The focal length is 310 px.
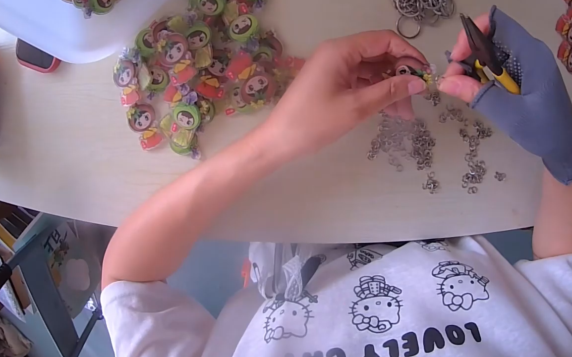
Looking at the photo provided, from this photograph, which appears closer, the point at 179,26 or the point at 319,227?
the point at 179,26

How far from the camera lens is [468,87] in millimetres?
169

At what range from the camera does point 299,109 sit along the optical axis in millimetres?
193

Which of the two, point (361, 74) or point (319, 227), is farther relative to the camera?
point (319, 227)

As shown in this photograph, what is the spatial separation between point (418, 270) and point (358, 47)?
0.195 meters

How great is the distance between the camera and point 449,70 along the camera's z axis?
0.179 metres

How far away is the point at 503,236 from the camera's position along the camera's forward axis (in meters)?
0.309

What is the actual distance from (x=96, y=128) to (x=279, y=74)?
0.662ft

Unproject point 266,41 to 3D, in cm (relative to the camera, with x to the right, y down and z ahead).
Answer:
(-1.9, -11.7, 24.4)

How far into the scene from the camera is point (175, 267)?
276 millimetres

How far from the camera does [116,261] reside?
0.252 metres

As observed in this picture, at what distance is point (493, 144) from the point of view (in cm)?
26.6

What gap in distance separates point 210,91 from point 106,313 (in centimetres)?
23.5

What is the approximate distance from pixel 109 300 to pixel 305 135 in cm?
24.1

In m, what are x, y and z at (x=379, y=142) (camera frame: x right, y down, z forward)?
(0.085, -0.033, 0.270)

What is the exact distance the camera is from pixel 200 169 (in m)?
0.224

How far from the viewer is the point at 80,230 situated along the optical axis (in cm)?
90.6

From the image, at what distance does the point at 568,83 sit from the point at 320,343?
0.402 m

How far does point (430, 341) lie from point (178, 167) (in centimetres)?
26.4

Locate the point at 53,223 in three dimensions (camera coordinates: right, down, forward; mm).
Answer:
(-785, 177, 800)
